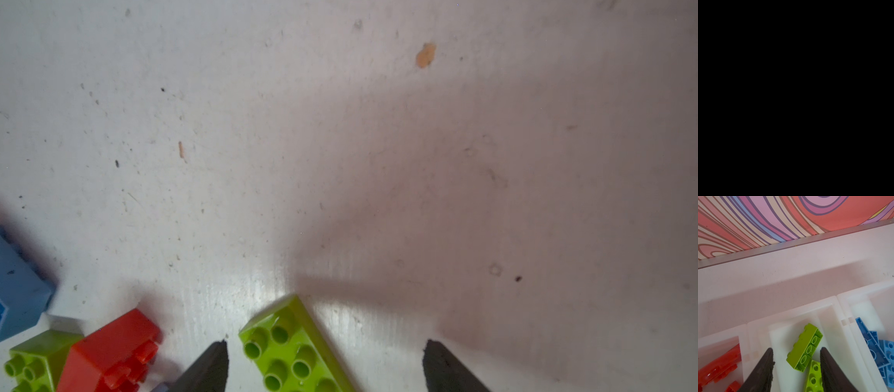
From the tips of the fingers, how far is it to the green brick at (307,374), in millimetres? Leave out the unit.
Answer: 24
